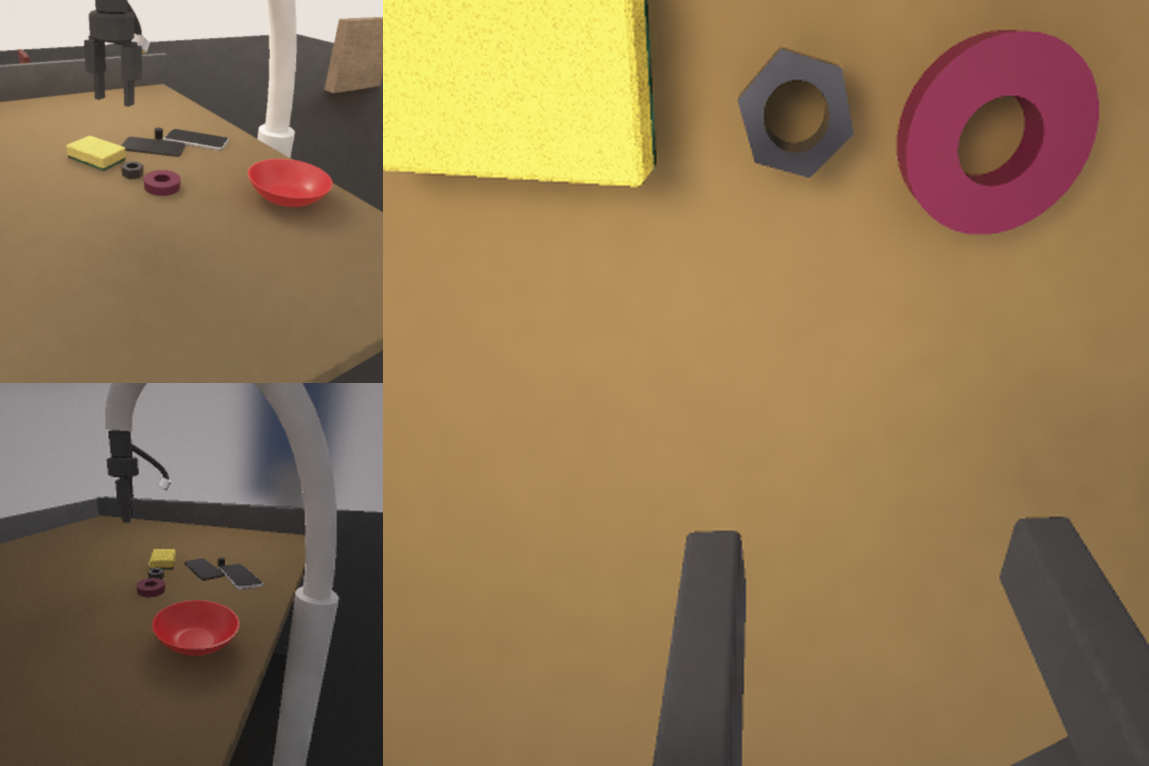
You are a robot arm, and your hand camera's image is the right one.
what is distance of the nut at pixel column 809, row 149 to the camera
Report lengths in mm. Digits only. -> 206
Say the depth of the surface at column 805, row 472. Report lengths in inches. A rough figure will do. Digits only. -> 13
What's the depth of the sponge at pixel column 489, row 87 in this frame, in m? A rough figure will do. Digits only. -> 0.18
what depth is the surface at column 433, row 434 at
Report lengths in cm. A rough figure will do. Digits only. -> 31
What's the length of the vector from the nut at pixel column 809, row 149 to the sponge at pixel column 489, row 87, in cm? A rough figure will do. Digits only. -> 11
